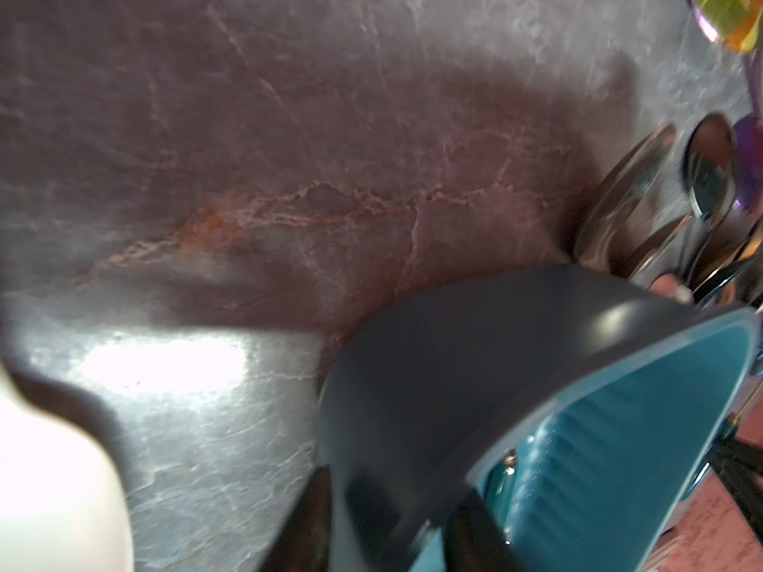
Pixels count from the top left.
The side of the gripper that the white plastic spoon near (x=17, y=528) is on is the left.
